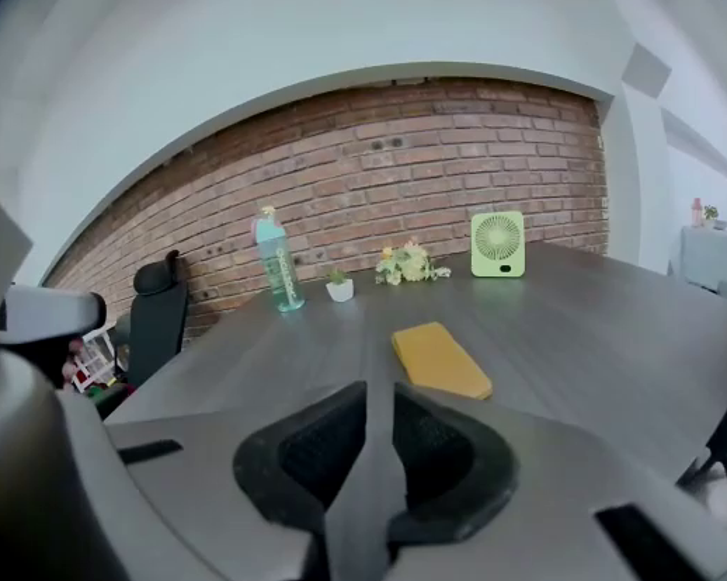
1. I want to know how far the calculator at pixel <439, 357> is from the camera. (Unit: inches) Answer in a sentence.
Looking through the camera, the calculator at pixel <439, 357> is about 9.7 inches away.
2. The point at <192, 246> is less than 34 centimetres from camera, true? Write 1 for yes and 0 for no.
0
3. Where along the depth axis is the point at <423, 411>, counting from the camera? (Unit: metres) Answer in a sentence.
The point at <423, 411> lies at roughly 0.082 metres from the camera.
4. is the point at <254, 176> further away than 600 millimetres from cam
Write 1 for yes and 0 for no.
1
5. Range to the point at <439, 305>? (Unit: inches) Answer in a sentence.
From where the picture was taken, the point at <439, 305> is about 16.2 inches away.
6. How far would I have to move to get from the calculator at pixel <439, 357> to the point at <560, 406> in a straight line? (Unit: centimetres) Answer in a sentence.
The actual distance between the calculator at pixel <439, 357> and the point at <560, 406> is close to 14.4 centimetres.
